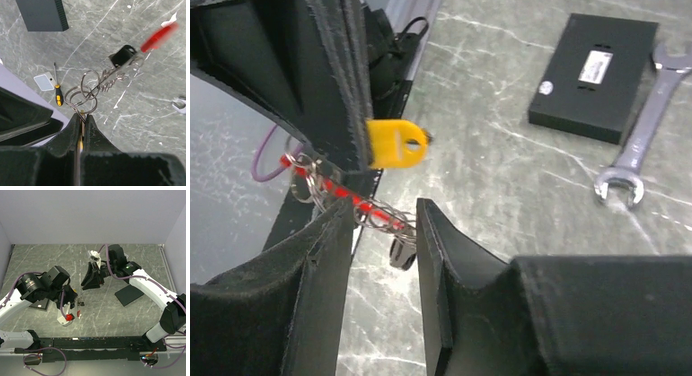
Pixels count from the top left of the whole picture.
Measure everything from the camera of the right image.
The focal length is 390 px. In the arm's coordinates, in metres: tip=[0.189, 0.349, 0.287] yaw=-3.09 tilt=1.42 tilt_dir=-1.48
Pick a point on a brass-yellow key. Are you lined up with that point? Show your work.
Brass-yellow key: pixel (396, 142)
Going straight down, the gripper lands at: (473, 320)
Gap right in the image ≈ 0.003 m
Gap up in the image ≈ 0.032 m
Image right, in the arm's axes = (cos(yaw), sin(yaw)) = (cos(-3.09), sin(-3.09)) = (-0.999, -0.052)
Image up, in the arm's axes = (-sin(yaw), cos(yaw)) = (0.052, -0.999)
Move = gap right · image right + gap up · image up = 0.003 · (-0.999, -0.052) + 0.032 · (0.052, -0.999) = (-0.001, -0.032) m
New position = tip + move = (0.189, 0.349) + (-0.001, -0.032) = (0.188, 0.317) m
Length of the move = √((-0.001)² + (-0.032)²) = 0.032 m
Lined up (within 0.02 m)? 0.032 ≥ 0.02, so no
